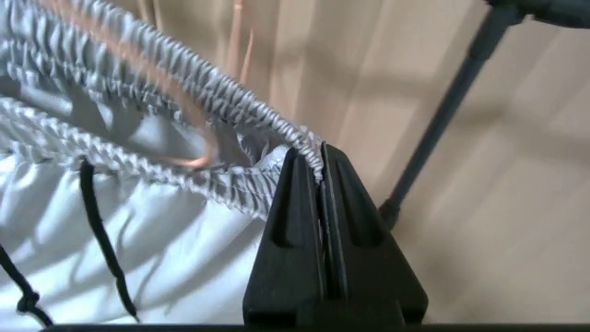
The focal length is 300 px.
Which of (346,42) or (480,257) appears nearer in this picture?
(346,42)

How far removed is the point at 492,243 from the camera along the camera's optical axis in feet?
2.27

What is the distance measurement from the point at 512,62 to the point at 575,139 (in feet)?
0.59

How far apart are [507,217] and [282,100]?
526mm

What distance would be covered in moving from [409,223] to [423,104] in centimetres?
33.1

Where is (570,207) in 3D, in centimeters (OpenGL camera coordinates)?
(52.5, -7.5, -56.4)

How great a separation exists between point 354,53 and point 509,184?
390 mm

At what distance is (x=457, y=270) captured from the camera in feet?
2.62

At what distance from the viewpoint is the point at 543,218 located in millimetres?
599

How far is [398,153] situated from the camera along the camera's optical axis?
593 millimetres

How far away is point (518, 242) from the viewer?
2.176 feet

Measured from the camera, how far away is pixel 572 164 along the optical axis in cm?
50.4

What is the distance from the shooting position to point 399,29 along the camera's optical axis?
434 millimetres

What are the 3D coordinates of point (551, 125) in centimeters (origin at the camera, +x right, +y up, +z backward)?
(40.7, 6.6, -46.8)

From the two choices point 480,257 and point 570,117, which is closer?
point 570,117

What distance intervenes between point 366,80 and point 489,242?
494mm

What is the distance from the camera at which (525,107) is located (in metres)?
0.46

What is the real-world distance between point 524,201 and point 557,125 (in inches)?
7.10

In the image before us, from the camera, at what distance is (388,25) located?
43.6 cm

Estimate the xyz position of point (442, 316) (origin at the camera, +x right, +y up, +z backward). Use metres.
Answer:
(0.498, -0.503, -1.001)
